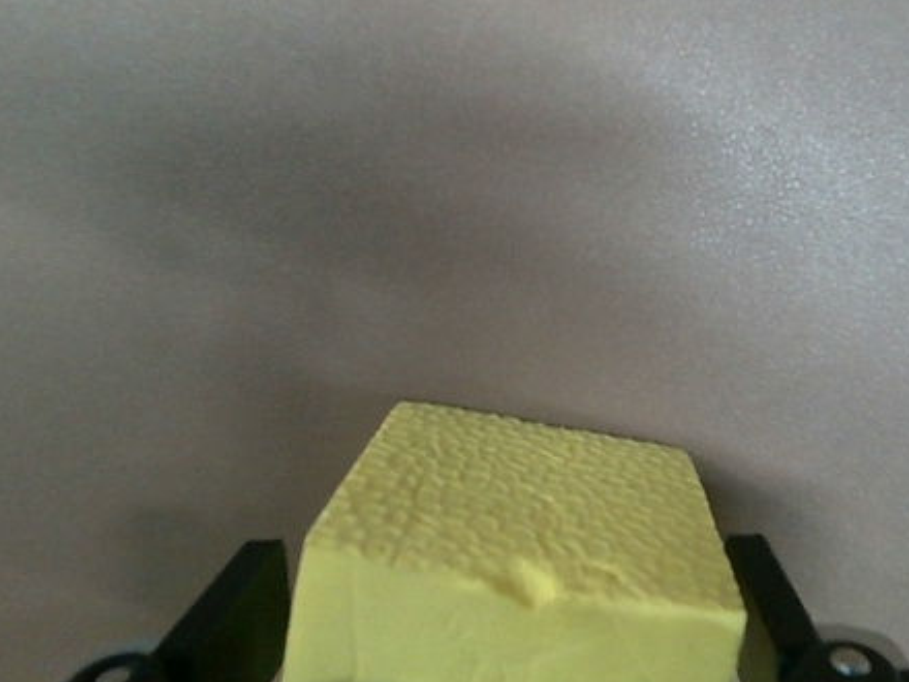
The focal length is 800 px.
**Question:** Are my fingertips within 4 centimetres of the yellow cube?
**Answer:** no

